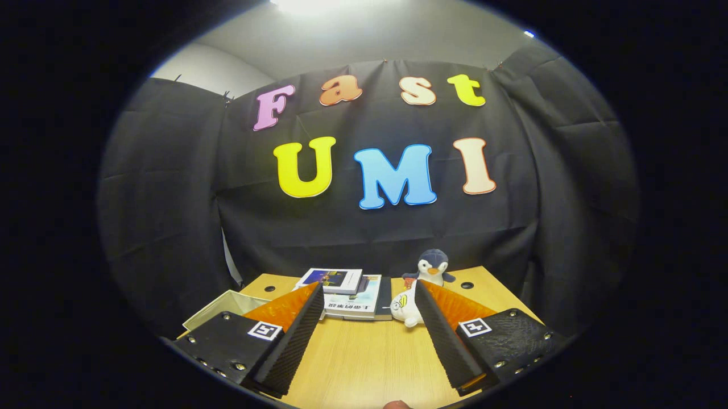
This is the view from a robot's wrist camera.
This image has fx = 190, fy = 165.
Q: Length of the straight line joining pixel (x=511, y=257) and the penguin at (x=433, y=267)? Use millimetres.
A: 524 millimetres
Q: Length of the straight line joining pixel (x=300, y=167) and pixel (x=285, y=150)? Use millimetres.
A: 140 millimetres
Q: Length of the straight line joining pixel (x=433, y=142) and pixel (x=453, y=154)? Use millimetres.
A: 107 millimetres
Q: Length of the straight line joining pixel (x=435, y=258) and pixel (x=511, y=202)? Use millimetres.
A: 525 millimetres
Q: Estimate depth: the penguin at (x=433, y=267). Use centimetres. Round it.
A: 53 centimetres
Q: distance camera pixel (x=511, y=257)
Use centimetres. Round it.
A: 69 centimetres
